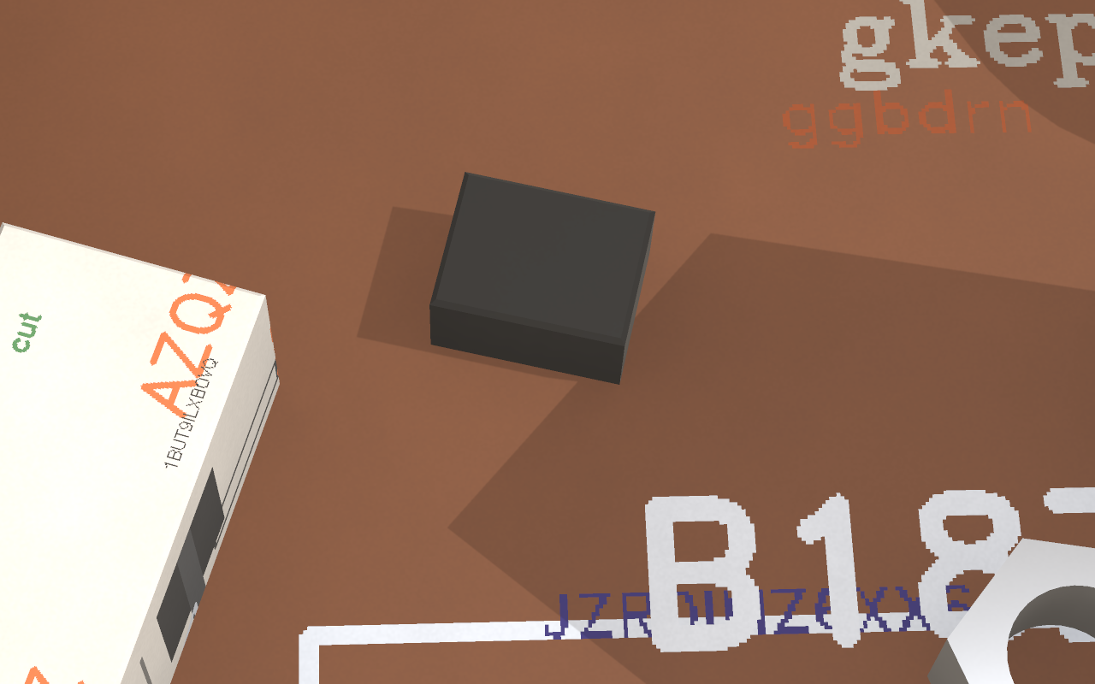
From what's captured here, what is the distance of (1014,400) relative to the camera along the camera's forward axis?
1.523 feet

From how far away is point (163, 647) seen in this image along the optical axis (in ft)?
1.391

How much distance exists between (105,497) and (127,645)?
0.98 inches

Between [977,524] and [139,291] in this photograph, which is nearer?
[139,291]

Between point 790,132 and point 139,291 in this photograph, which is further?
point 790,132

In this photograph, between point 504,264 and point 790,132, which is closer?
point 504,264

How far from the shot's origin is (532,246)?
454mm

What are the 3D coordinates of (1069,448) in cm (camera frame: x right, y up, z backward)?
(9.2, -1.9, -46.1)

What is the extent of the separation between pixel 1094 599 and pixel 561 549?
90 millimetres

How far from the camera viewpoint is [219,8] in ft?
1.618

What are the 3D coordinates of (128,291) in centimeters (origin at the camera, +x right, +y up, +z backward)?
(-6.8, 0.8, -42.6)

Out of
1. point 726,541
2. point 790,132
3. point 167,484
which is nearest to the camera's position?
point 167,484

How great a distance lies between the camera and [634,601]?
1.465 feet

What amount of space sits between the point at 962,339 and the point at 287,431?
0.122 metres

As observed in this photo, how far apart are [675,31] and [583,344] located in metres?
0.076

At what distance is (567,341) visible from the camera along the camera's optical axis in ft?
1.478

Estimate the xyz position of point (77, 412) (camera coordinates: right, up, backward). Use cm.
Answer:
(-7.5, -1.1, -41.7)

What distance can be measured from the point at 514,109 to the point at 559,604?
3.81 inches

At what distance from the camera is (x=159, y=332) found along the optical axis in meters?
0.423

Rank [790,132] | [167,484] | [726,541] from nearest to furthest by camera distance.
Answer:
[167,484]
[726,541]
[790,132]

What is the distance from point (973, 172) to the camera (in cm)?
48.3

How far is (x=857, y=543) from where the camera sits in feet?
1.483

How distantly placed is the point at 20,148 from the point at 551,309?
0.106 meters
